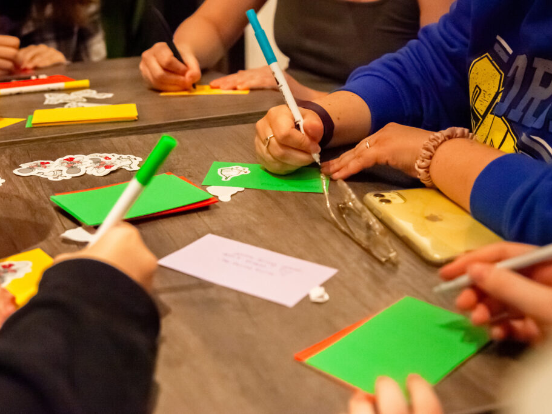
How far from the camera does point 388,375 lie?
1.34ft

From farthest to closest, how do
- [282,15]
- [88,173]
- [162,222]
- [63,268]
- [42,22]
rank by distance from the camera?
[42,22] → [282,15] → [88,173] → [162,222] → [63,268]

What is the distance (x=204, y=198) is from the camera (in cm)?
68

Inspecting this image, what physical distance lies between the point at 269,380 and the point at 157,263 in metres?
0.21

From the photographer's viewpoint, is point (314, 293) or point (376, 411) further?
point (314, 293)

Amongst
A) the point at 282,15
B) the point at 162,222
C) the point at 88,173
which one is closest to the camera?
the point at 162,222

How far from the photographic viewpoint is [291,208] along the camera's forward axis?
69cm

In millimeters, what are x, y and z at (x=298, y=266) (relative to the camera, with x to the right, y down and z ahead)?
(24, 64, 554)

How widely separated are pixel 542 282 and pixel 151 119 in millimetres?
803

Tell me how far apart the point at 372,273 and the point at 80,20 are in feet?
6.33

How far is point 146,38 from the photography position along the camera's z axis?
2564 mm

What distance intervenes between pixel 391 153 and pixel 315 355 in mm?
419

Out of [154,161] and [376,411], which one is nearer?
[376,411]

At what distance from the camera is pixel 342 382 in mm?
404

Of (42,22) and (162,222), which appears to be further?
(42,22)

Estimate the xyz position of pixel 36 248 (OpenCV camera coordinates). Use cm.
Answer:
(-27, 5, 59)

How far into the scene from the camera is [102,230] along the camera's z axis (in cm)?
50

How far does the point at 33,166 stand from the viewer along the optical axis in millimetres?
818

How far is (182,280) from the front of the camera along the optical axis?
21.1 inches

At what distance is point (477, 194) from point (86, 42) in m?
1.97

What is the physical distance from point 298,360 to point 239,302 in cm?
10

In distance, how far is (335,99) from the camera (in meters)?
0.93

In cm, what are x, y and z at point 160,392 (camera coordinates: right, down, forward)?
(-9, 14, 40)
